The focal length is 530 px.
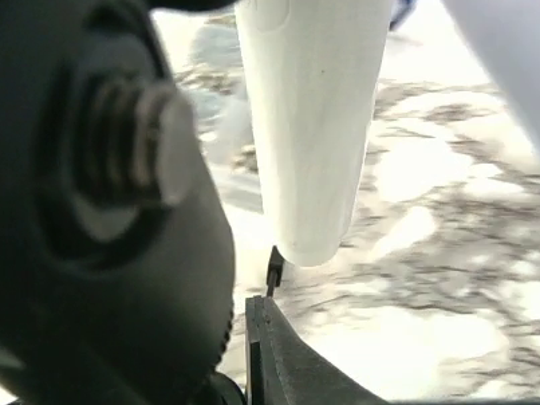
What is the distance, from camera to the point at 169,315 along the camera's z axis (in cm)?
6.1

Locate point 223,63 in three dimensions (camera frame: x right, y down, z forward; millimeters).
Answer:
(-32, -93, 361)

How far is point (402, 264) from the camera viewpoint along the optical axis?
0.288 meters

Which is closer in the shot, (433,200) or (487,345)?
(487,345)

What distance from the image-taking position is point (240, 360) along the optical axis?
0.262 meters

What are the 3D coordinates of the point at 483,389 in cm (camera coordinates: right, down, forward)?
(10.2, 9.0, 25.2)

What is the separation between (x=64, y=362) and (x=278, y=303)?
0.232 meters

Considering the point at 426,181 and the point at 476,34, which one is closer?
the point at 426,181

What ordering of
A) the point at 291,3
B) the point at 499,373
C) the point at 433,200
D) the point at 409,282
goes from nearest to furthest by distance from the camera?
the point at 291,3, the point at 499,373, the point at 409,282, the point at 433,200

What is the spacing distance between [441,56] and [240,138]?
15.2cm

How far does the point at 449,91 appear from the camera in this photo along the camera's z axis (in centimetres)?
35.1

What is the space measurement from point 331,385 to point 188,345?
1.06 inches

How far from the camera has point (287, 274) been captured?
0.939 feet

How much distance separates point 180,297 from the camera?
0.063m

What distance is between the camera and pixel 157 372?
6.2 centimetres

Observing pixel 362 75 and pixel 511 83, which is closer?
pixel 362 75

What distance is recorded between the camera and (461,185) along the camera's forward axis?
1.028ft

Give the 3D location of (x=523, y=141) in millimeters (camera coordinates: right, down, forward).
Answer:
(152, -36, 330)

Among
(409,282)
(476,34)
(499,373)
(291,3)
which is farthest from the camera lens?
(476,34)

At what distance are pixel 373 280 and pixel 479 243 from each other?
0.206ft

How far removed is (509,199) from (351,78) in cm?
22.5

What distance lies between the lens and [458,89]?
353mm
